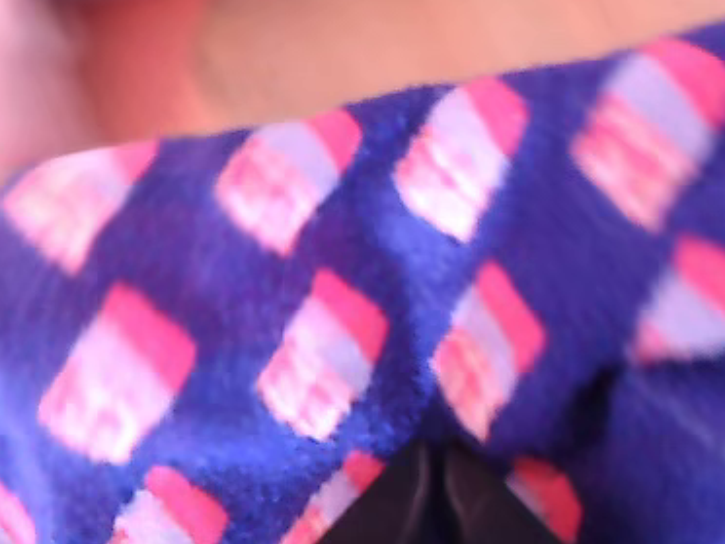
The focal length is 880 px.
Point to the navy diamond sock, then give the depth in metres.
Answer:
(373,359), 0.111 metres

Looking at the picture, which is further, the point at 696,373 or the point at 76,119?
the point at 76,119

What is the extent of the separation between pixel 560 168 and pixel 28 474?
0.266ft

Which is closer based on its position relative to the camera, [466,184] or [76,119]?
[466,184]

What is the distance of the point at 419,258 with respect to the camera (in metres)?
0.111

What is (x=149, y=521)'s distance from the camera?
4.65 inches

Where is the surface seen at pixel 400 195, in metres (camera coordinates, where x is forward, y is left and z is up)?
(0.113, -0.005, 0.010)

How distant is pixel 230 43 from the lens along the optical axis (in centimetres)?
14.3

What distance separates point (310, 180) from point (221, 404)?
1.24 inches

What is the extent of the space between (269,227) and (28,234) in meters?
0.036

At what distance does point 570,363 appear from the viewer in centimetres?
10.7

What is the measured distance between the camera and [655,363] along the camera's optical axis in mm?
105

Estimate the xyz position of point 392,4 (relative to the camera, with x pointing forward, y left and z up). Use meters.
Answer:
(0.136, -0.005, 0.041)

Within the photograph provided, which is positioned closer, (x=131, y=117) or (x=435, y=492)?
(x=435, y=492)

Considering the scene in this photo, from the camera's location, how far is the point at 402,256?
0.367 feet

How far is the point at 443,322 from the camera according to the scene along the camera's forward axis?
0.110m

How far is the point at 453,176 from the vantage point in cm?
11.2
